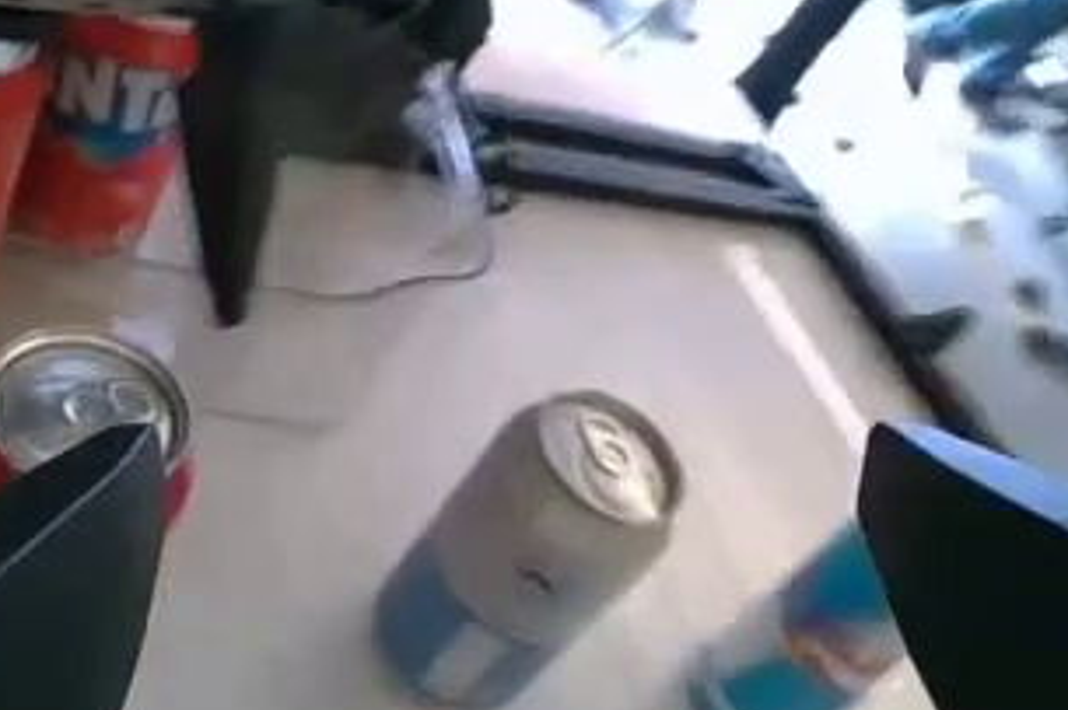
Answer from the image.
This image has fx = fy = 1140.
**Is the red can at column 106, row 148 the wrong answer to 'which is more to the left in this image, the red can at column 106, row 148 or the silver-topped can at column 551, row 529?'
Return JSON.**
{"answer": "no"}

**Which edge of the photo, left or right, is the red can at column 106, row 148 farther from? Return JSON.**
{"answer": "right"}

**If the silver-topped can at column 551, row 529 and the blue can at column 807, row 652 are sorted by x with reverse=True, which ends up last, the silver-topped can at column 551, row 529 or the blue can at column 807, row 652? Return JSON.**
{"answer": "the silver-topped can"}

